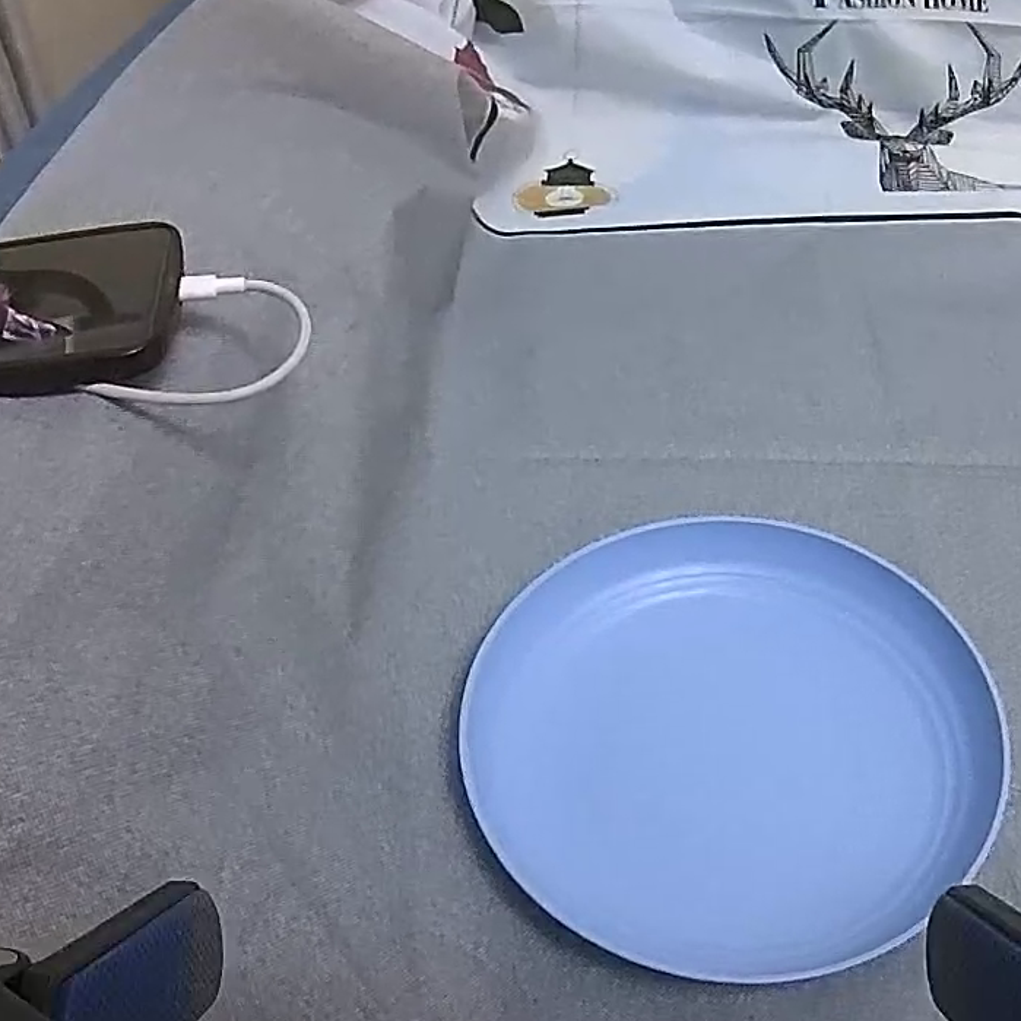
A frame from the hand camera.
est. distance the grey cloth at pixel (x=31, y=660) to the black phone at pixel (x=47, y=311):
0.129 meters
breadth of the blue plate:
0.201 meters
